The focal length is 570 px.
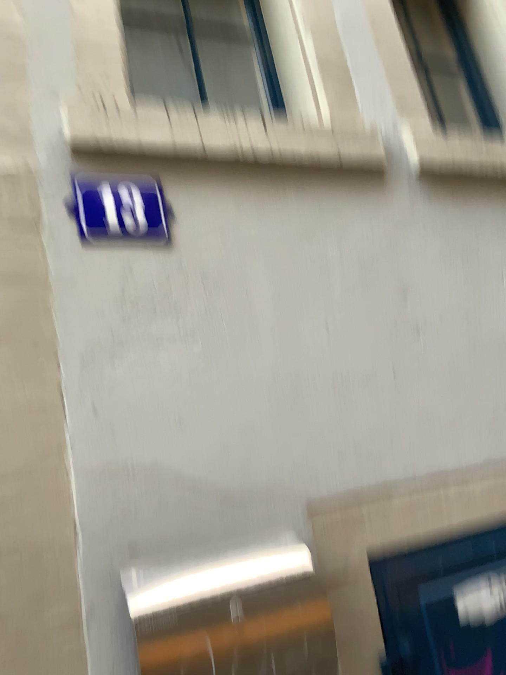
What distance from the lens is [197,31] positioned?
1.83 meters

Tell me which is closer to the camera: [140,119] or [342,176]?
[140,119]

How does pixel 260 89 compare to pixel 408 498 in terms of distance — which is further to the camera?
pixel 260 89

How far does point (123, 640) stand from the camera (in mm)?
1037

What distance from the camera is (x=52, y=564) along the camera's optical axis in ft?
3.39

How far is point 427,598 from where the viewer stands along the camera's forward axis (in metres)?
1.29

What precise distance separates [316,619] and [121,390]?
1.93 feet

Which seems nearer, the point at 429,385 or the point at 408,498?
the point at 408,498

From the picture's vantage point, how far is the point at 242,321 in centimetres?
133

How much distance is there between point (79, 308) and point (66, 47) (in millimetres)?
682

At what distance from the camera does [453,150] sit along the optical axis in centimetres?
174

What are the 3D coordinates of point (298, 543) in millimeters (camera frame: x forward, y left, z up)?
(1176, -91, -431)

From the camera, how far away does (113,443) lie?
113 centimetres

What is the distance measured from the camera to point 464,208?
5.67 feet

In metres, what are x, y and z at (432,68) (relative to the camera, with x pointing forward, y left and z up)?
(2.24, -0.71, 1.06)

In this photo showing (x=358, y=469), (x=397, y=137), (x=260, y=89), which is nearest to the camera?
(x=358, y=469)

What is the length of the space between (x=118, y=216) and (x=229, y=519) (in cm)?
71

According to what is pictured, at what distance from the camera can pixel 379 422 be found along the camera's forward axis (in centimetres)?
139

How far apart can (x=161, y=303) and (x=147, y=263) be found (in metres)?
0.10

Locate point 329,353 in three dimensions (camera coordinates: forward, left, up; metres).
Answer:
(1.39, -0.19, -0.04)

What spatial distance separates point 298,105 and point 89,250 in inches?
33.4

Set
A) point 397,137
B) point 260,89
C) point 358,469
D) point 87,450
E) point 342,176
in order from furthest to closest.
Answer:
point 260,89 → point 397,137 → point 342,176 → point 358,469 → point 87,450

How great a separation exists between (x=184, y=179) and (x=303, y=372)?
0.55m
